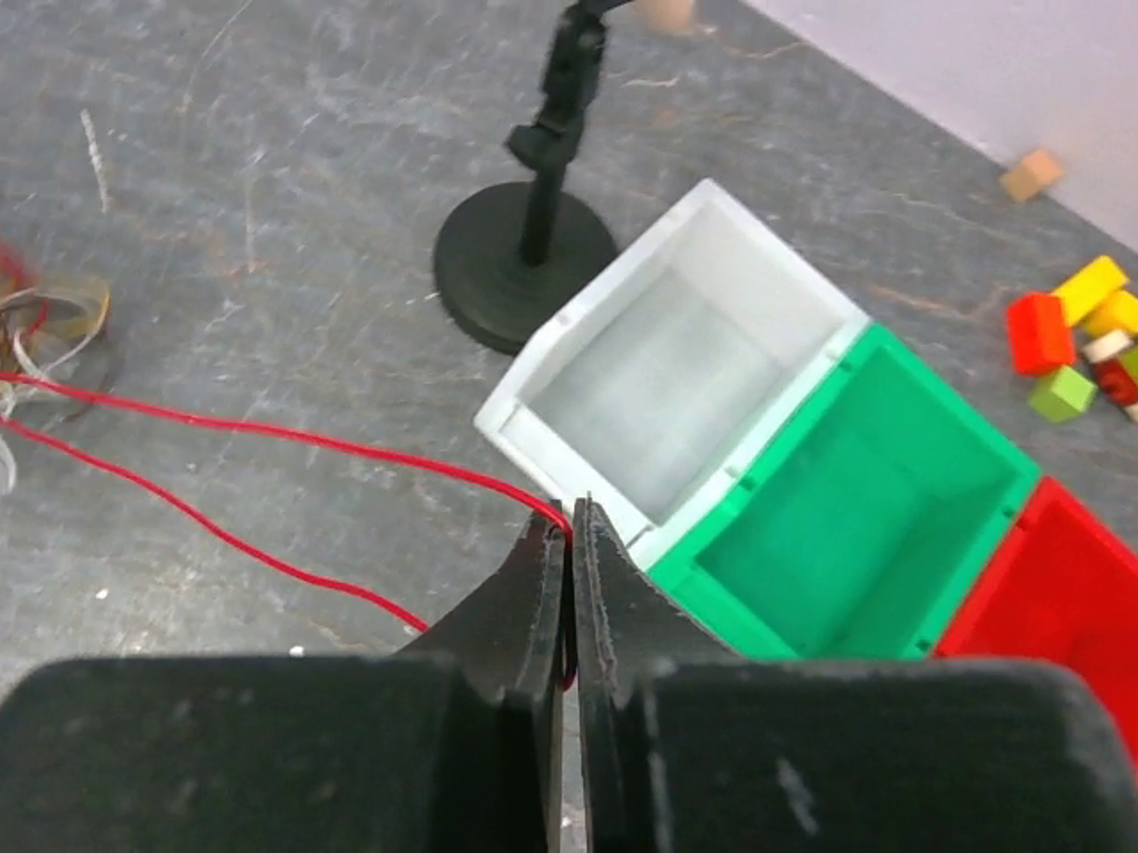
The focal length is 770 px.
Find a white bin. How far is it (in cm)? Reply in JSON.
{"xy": [646, 395], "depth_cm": 46.0}
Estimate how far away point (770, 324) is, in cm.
46.1
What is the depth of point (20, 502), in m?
0.38
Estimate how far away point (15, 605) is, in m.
0.36
